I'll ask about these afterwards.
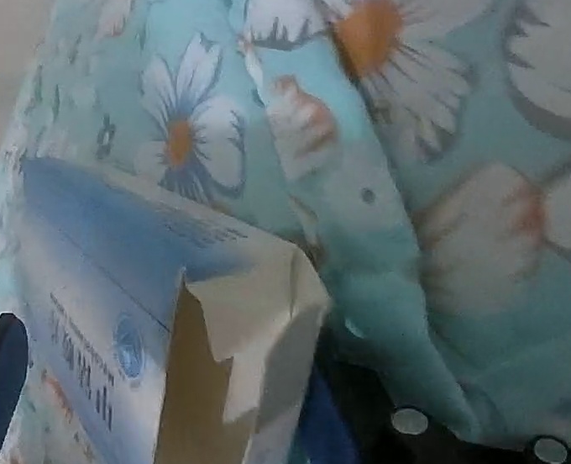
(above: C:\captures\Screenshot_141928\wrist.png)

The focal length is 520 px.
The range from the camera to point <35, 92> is 31.2 centimetres.
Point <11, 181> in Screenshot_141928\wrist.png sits 35.7 centimetres from the camera.
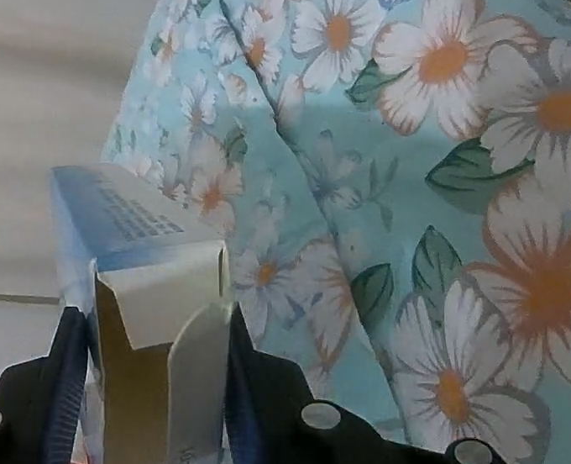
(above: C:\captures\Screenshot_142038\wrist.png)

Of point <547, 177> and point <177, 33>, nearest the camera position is point <547, 177>.
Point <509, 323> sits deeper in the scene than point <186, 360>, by 5.8 centimetres.
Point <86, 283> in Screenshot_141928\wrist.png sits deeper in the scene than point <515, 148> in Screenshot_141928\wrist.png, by 4.9 centimetres.
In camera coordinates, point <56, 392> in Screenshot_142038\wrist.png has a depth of 8.2 centimetres.
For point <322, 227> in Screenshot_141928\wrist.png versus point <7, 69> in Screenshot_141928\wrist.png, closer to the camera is point <322, 227> in Screenshot_141928\wrist.png.
